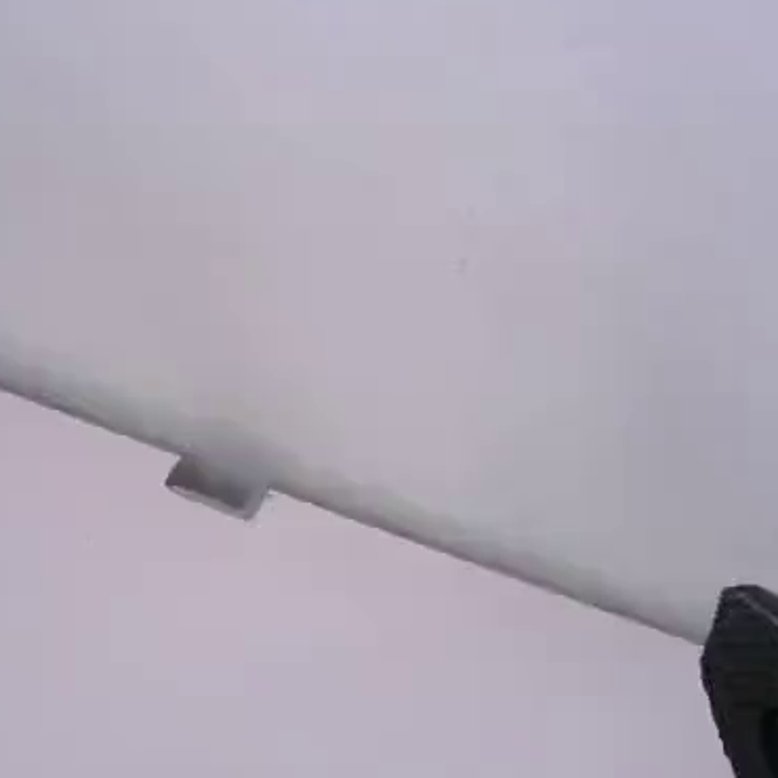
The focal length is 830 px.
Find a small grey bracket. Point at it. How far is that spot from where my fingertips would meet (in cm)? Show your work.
Where the fingertips would meet: pixel (319, 638), depth ≈ 9.5 cm
Small grey bracket: pixel (192, 478), depth ≈ 56.2 cm
Forward = object depth - fingertip depth = 56.2 - 9.5 = 46.7 cm
Right of the fingertips ≈ -8.3 cm
Down from the fingertips ≈ 6.2 cm
Total distance = √(forward² + right² + down²) = √(46.7² + (-8.3)² + 6.2²) = 47.8 cm
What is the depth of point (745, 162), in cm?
36.0
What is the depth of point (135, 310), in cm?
54.6
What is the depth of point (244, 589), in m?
0.50
